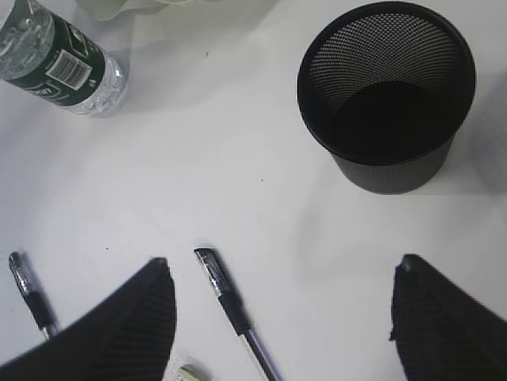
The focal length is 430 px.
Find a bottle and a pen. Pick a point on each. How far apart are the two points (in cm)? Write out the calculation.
Bottle: pixel (48, 58), depth ≈ 29.5 cm
Pen: pixel (231, 302), depth ≈ 30.7 cm
Difference in the image plane ≈ 20.8 cm
Depth difference = 30.7 - 29.5 = 1.2 cm
Straight-line distance = √(difference in the image plane² + depth difference²) = √(20.8² + 1.2²) = 20.8 cm
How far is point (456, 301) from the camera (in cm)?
9.0
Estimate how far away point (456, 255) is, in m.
0.280
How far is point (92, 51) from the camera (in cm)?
33.2
